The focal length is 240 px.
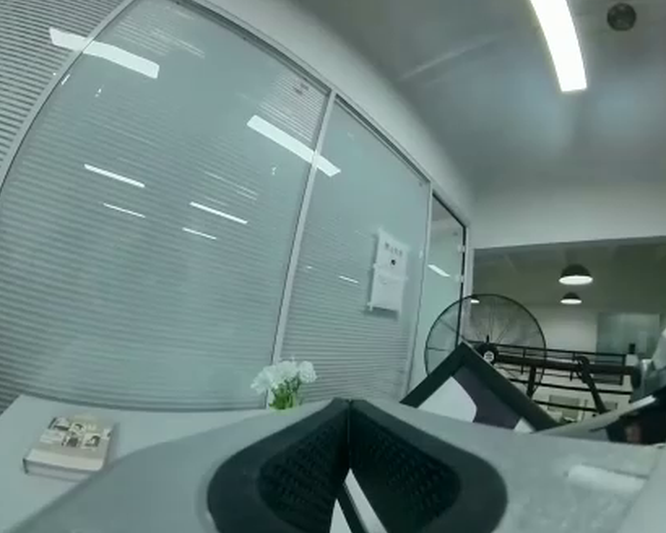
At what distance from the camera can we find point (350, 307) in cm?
127.4

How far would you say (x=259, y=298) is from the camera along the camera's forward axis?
3.115ft

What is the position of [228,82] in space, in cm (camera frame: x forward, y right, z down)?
(88.5, -45.3, -79.1)

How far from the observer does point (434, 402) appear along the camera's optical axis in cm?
20.6

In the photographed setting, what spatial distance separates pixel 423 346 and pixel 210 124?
74.68 inches

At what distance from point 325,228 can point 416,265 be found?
86.1 centimetres

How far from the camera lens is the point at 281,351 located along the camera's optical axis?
39.06 inches

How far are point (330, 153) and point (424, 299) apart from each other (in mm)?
1291

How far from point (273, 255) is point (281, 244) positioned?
0.206 ft

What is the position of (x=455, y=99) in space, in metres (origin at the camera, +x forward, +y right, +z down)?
(1.875, 1.095, -1.550)

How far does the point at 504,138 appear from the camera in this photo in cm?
206.7

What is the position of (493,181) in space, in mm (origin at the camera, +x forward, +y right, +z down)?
(2584, 1928, -1070)

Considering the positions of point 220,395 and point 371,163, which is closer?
point 220,395

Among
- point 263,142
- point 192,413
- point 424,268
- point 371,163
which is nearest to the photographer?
point 192,413

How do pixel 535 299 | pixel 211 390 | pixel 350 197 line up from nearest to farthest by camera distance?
pixel 211 390
pixel 350 197
pixel 535 299

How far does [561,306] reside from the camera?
4.956m

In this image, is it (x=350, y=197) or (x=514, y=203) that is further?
(x=514, y=203)

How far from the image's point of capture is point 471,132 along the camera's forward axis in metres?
2.146

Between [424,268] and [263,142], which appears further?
[424,268]

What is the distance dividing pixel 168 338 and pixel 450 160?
9.075 feet

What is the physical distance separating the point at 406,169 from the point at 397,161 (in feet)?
0.418

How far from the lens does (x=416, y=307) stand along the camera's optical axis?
5.619ft

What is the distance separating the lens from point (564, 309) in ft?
15.918
